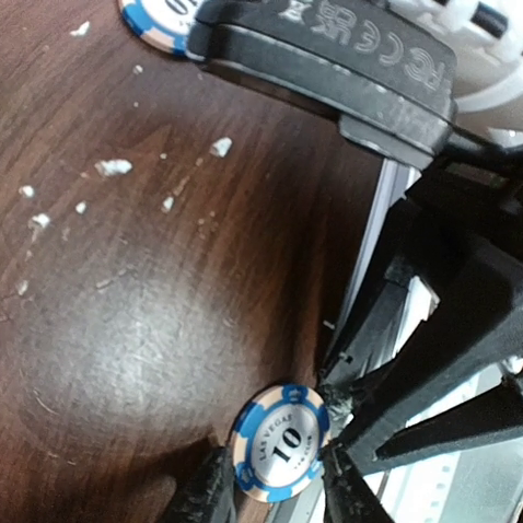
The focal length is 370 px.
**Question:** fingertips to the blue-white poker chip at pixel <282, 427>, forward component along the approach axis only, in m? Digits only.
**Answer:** 0.014

